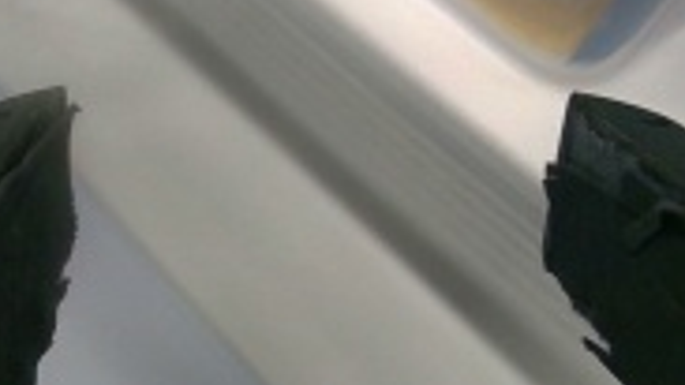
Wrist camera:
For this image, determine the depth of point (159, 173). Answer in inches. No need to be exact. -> Its depth is about 14 in.
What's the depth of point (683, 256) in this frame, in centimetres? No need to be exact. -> Looks like 8 cm.
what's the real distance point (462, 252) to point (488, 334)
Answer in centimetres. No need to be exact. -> About 4 cm.
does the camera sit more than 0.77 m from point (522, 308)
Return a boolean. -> false
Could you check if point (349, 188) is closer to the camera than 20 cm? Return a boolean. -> false
